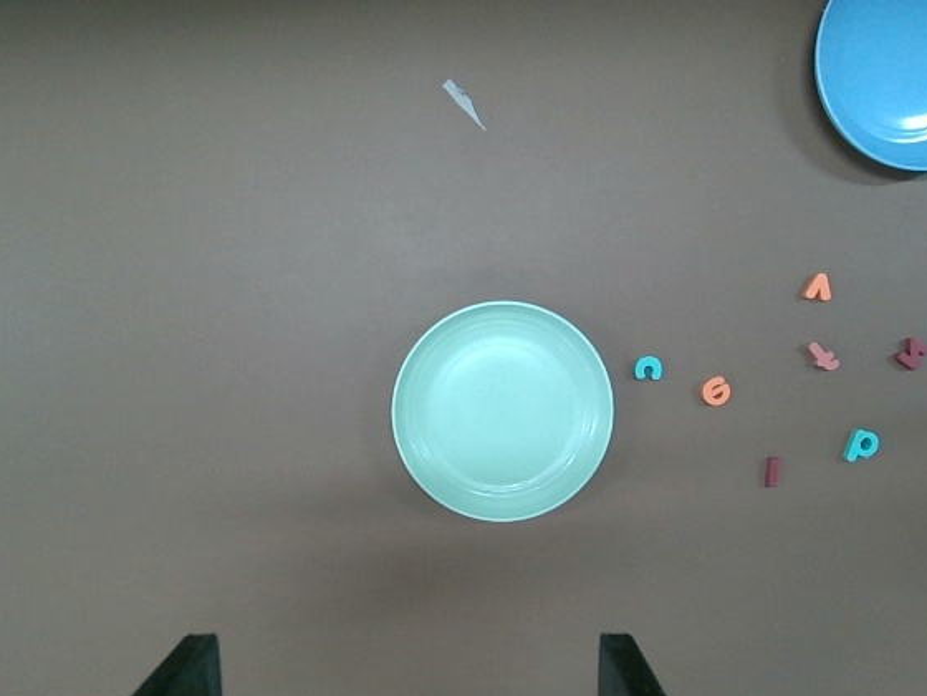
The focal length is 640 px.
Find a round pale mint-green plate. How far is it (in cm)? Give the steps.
Location: (504, 390)
Opposite edges: (393, 411), (613, 411)
Span in pixels = 613 - 393 = 220 px
Real span ≈ 19.6 cm
Depth = focal length * real span / span in pixels = 640 * 19.6 / 220 = 57.0 cm
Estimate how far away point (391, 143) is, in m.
0.570
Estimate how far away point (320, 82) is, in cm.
56.4
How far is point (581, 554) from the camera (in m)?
0.612
